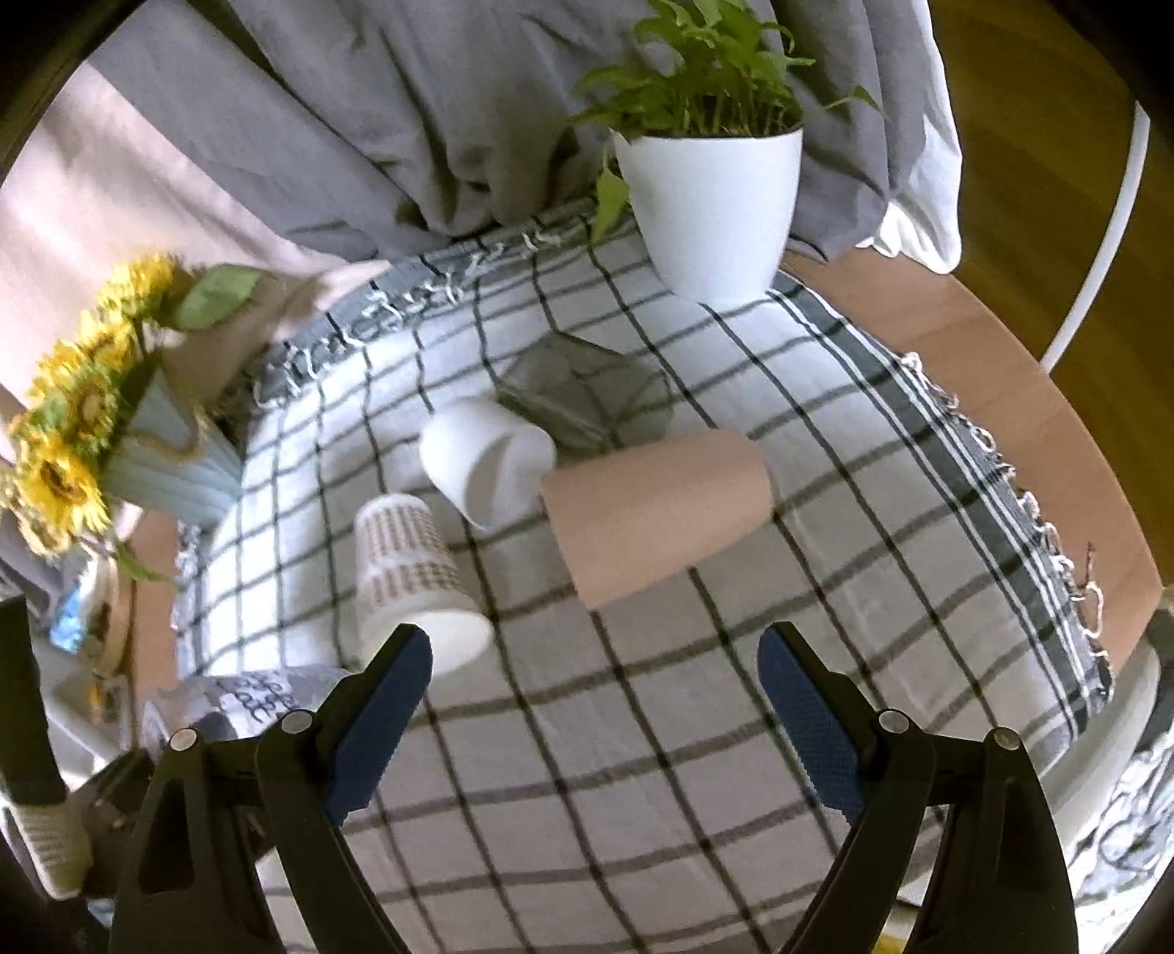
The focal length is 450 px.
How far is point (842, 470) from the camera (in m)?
0.25
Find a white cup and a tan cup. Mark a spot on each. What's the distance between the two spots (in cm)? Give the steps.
White cup: at (483, 455), depth ≈ 23.3 cm
Tan cup: at (637, 514), depth ≈ 20.1 cm
Gap across the image ≈ 8.4 cm
Depth gap = 23.3 - 20.1 = 3.2 cm
Total distance = sqrt(gap across the image^2 + depth gap^2) = sqrt(8.4^2 + 3.2^2) = 9.0 cm
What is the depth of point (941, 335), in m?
0.29
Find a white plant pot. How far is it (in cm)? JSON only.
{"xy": [711, 203], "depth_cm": 24.4}
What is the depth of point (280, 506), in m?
0.34
